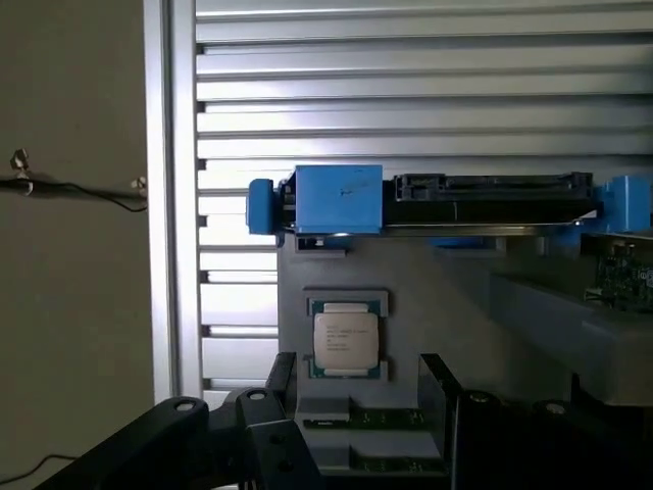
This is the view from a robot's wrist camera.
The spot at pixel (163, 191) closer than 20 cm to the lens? No
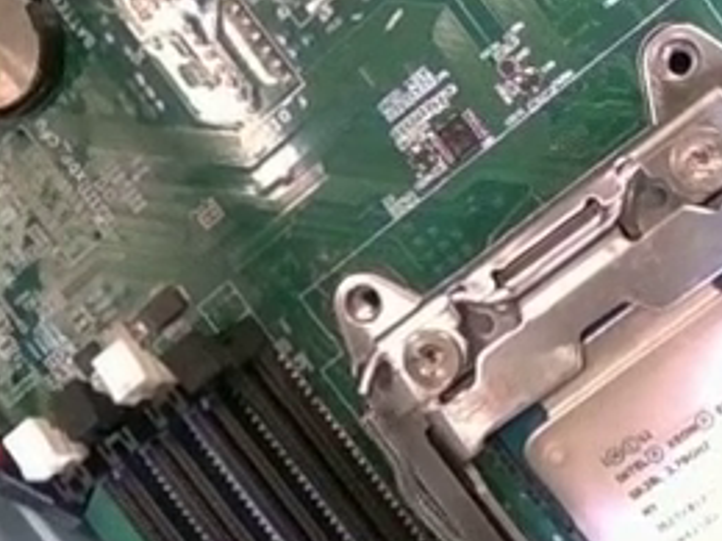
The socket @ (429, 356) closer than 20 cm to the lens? Yes
